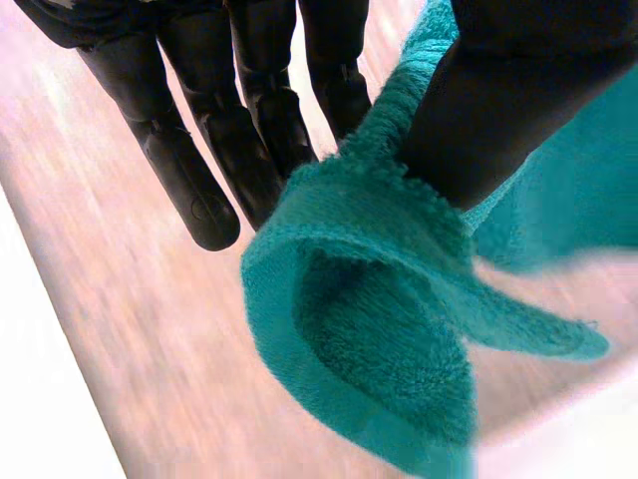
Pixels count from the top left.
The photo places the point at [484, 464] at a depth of 0.52 m.
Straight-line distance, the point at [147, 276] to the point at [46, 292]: 0.13 m.
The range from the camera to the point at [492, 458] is 0.52 m.
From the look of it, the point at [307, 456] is 0.54 m from the camera.
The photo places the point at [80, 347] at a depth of 0.52 m.
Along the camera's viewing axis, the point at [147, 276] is 0.52 m out.
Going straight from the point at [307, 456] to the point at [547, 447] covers 0.31 m.
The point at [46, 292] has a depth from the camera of 0.52 m.
